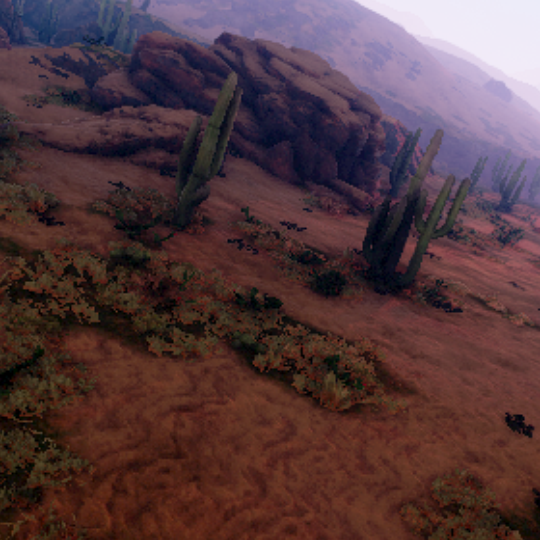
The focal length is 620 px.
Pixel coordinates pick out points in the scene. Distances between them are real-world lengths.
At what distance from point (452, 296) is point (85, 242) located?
10196mm

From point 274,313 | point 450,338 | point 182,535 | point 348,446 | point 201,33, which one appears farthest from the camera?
point 201,33

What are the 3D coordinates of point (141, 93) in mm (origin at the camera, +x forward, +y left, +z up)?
(24829, 5067, 6881)

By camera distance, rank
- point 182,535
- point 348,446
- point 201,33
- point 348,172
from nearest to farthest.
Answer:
1. point 182,535
2. point 348,446
3. point 348,172
4. point 201,33

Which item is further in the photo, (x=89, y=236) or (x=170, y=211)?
(x=170, y=211)

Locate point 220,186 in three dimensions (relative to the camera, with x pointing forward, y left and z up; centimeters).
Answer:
(1994, 158, 263)

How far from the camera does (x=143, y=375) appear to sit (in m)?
7.78

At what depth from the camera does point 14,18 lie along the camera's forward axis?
133 ft

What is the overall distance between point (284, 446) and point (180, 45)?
22.4m

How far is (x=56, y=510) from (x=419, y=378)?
23.0 ft

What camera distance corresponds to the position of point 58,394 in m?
6.68

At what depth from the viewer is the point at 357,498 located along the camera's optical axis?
22.2 ft

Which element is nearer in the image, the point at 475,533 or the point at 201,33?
the point at 475,533

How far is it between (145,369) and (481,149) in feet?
229

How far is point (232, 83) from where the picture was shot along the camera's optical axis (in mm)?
13295

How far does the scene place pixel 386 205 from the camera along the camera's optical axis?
1558cm

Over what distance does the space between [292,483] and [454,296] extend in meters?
11.5

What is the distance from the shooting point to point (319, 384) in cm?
883

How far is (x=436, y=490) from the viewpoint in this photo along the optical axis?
7292 millimetres

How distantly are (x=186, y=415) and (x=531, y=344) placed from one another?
35.1 feet

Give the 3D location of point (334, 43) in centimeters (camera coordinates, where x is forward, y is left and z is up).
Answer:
(7789, -788, 2755)

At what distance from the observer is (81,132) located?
18.5m
